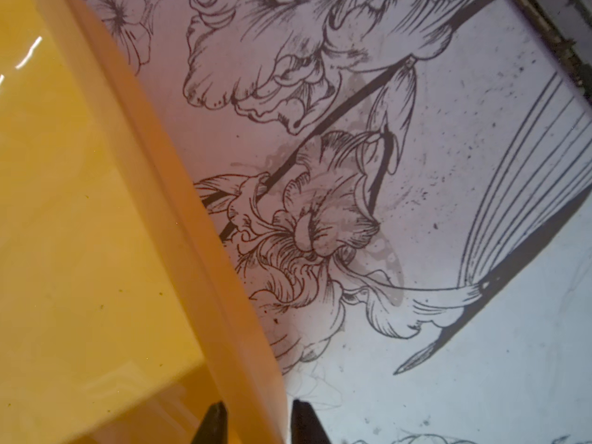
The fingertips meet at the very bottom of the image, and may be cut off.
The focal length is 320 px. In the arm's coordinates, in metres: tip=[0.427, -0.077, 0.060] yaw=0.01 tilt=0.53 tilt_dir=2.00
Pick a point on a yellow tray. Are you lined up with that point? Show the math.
Yellow tray: at (36, 321)
Going straight down, the gripper lands at: (286, 364)
Gap right in the picture ~ -0.130 m
Gap up in the picture ~ 0.012 m
Picture right, in the arm's axes = (cos(yaw), sin(yaw)) = (cos(0.01), sin(0.01)) = (1.000, 0.010)
Picture up, in the arm's axes = (-sin(yaw), cos(yaw)) = (-0.010, 1.000)
Move = gap right * picture right + gap up * picture up = -0.130 * (1.000, 0.010) + 0.012 * (-0.010, 1.000) = (-0.130, 0.011) m
Goal = tip + move = (0.427, -0.077) + (-0.130, 0.011) = (0.297, -0.066) m
Distance to move = sqrt((-0.130)**2 + 0.011**2) = 0.130 m
Lined up (within 0.02 m)? 0.130 >= 0.02, so no
